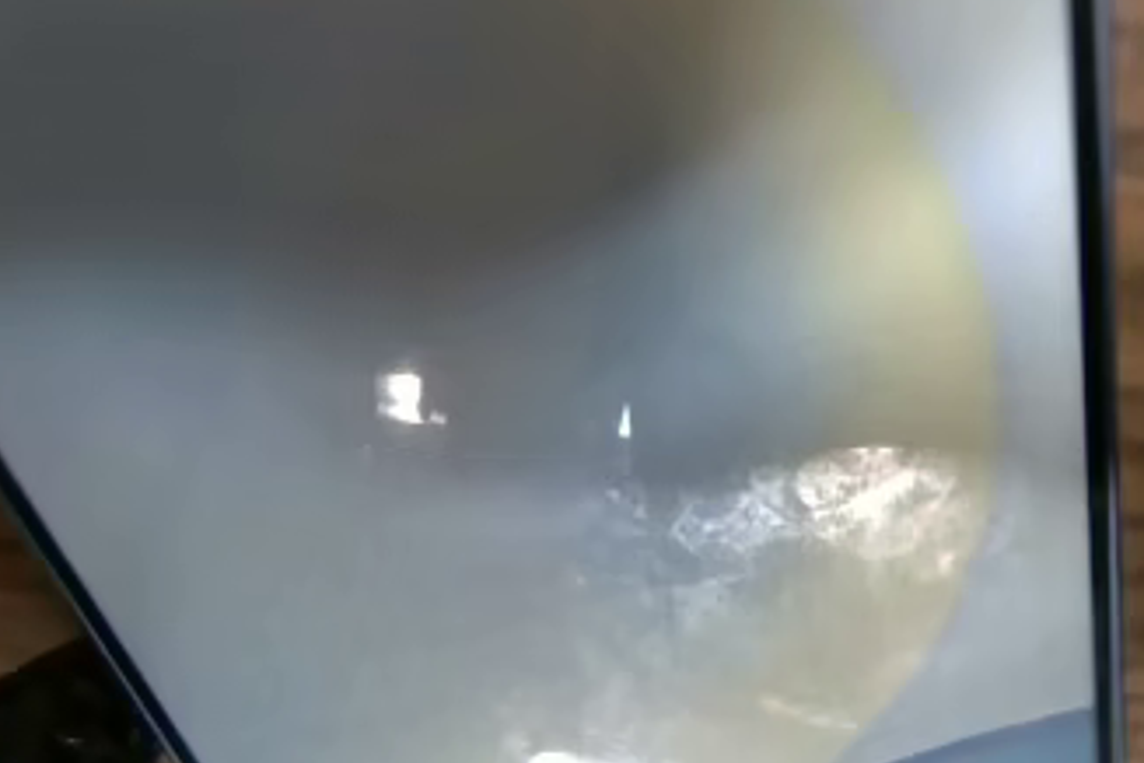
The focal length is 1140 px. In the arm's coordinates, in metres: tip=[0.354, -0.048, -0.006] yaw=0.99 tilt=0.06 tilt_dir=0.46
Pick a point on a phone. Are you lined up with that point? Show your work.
Phone: at (414, 50)
Where the gripper would land: (678, 660)
Gap right in the picture ≈ -0.017 m
Gap up in the picture ≈ 0.055 m
Picture right, in the arm's axes = (cos(yaw), sin(yaw)) = (cos(0.99), sin(0.99)) = (0.549, 0.836)
Picture up, in the arm's axes = (-sin(yaw), cos(yaw)) = (-0.836, 0.549)
Move = gap right × picture right + gap up × picture up = -0.017 × (0.549, 0.836) + 0.055 × (-0.836, 0.549) = (-0.055, 0.016) m
Target = tip + move = (0.354, -0.048) + (-0.055, 0.016) = (0.299, -0.032) m
Length of the move = √((-0.055)² + 0.016²) = 0.057 m
Lined up (within 0.02 m)? 0.057 ≥ 0.02, so no
